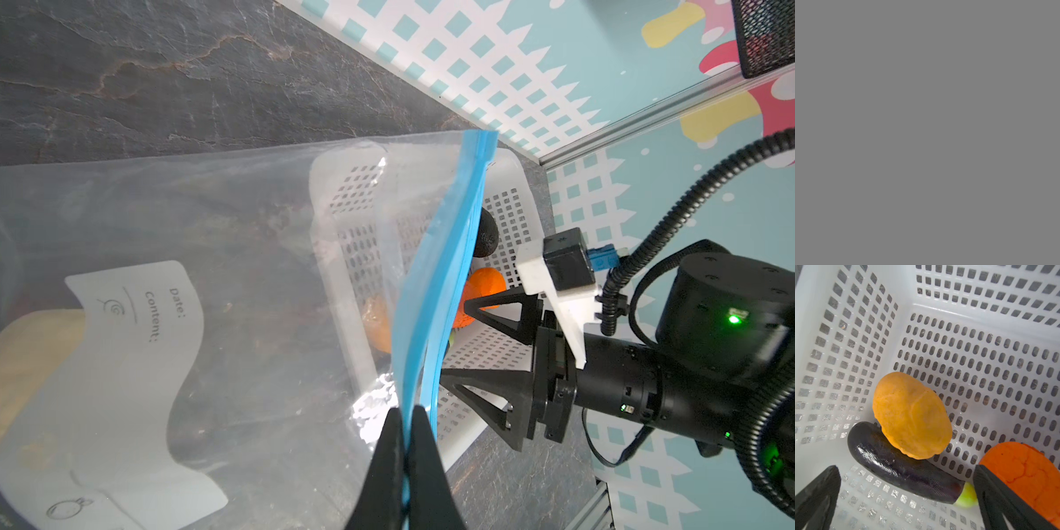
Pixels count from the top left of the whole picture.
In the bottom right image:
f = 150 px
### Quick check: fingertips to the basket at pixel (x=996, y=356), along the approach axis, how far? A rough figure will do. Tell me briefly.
About 11 centimeters along the axis.

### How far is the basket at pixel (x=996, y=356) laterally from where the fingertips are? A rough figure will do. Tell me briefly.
Around 11 centimeters right.

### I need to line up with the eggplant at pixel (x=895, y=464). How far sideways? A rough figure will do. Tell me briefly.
1 centimeter left.

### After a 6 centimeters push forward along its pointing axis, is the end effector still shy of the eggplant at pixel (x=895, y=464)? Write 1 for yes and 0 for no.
0

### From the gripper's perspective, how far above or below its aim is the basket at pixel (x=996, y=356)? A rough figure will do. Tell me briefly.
You need 4 centimeters up.

